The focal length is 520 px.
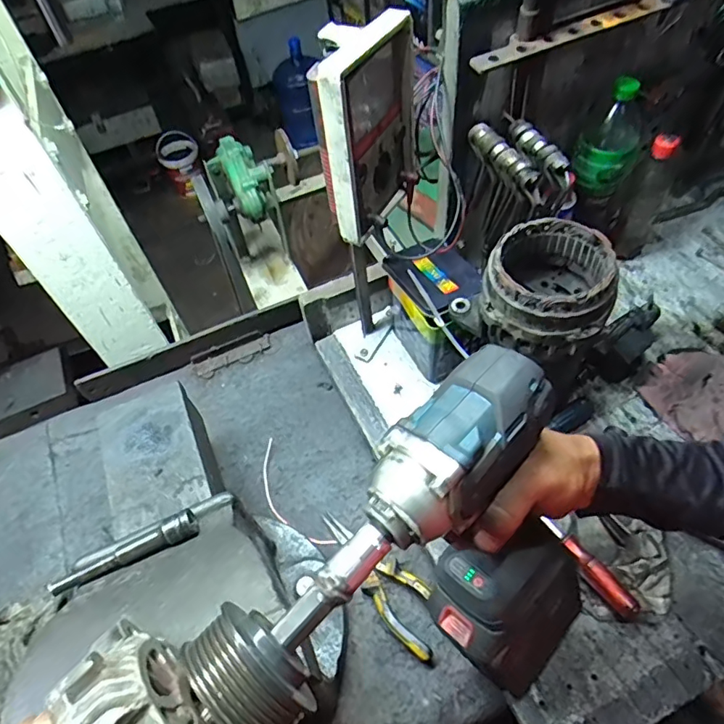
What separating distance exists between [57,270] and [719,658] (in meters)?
0.924

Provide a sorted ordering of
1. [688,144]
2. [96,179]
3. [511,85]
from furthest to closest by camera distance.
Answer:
[96,179] → [688,144] → [511,85]

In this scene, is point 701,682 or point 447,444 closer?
point 447,444

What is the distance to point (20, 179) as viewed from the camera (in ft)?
2.092

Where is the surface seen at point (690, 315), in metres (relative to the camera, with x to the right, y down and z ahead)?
(0.478, -0.068, 0.750)

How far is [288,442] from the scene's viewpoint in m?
0.732

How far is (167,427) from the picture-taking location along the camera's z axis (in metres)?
0.576

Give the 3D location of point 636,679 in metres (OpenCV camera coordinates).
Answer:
(0.267, 0.309, 0.502)

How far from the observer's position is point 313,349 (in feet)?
2.741

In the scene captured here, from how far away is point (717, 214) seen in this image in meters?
0.870

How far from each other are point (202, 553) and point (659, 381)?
0.612 m

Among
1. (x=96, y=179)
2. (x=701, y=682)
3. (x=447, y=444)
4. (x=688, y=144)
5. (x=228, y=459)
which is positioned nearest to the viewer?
(x=447, y=444)

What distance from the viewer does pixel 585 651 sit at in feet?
1.702

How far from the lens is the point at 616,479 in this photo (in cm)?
34.5

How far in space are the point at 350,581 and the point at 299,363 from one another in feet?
1.871

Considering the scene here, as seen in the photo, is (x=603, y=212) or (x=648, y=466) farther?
(x=603, y=212)

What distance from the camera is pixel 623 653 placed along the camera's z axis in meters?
0.515

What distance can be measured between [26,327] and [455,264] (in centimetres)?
118.1

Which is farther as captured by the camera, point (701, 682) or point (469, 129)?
point (469, 129)

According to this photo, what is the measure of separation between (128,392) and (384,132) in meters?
0.556

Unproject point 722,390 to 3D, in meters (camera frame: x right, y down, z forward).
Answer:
(0.436, 0.035, 0.623)

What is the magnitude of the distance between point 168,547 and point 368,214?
1.215 feet

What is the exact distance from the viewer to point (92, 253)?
2.456 feet
